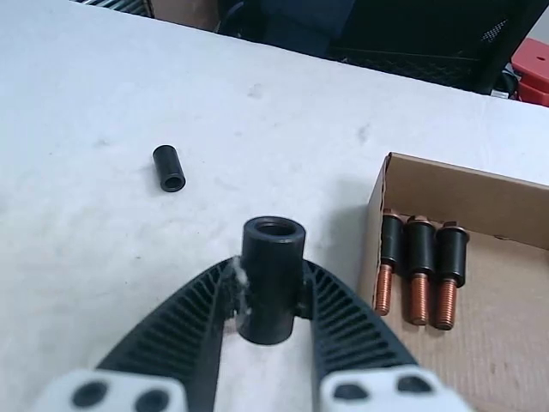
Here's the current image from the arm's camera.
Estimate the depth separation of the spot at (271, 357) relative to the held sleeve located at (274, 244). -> 3.5in
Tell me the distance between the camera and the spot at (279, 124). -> 13.6in
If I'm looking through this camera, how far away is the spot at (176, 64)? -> 15.4in
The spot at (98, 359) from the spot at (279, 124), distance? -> 9.0in
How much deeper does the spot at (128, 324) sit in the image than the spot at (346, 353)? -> 4.9in
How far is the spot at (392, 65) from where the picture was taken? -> 24.2in
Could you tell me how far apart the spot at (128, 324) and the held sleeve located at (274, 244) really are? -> 5.3in
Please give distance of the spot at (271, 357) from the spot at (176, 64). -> 12.0in
